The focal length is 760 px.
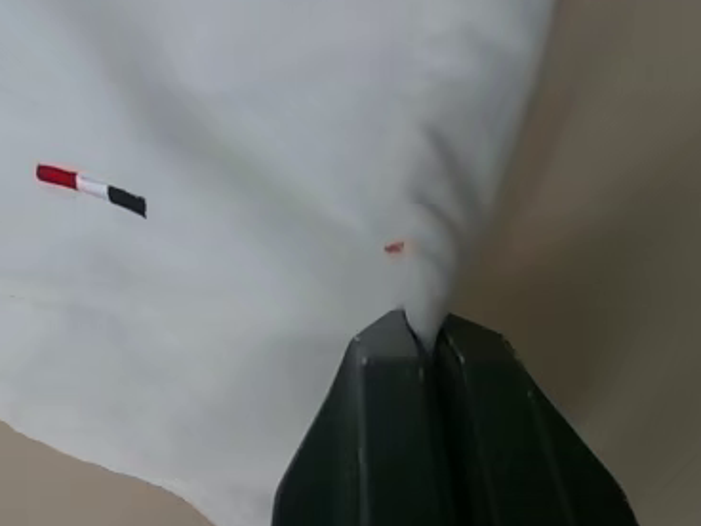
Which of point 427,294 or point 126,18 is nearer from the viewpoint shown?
point 427,294

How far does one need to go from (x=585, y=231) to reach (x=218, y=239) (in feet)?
0.191

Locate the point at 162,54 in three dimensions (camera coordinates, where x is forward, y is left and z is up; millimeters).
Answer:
(129, 32, 35)

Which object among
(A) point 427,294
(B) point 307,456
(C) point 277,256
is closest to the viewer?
(B) point 307,456

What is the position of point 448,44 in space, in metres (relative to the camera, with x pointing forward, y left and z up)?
(0.105, -0.013, 0.030)

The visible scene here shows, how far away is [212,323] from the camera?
12.5 centimetres

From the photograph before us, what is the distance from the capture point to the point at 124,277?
133 millimetres

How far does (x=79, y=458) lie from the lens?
0.449 ft

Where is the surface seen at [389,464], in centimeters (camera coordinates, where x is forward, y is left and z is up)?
(6.5, -0.3, -1.8)

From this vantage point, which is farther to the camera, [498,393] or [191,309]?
[191,309]

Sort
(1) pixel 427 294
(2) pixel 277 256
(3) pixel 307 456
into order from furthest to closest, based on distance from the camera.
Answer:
(2) pixel 277 256 → (1) pixel 427 294 → (3) pixel 307 456

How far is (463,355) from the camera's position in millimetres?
77

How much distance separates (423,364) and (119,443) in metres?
0.077

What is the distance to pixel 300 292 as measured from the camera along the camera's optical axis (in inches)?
4.60

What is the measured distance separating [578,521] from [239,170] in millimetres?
80

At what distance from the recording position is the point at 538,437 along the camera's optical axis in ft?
0.223

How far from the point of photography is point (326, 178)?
4.51 inches

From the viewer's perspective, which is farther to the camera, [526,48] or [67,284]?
[67,284]

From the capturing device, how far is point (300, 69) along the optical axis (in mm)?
118

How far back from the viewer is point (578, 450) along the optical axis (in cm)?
6.8

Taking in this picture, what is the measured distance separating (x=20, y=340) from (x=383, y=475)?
101 mm

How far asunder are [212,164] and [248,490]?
2.13 inches

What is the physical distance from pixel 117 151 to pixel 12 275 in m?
0.033
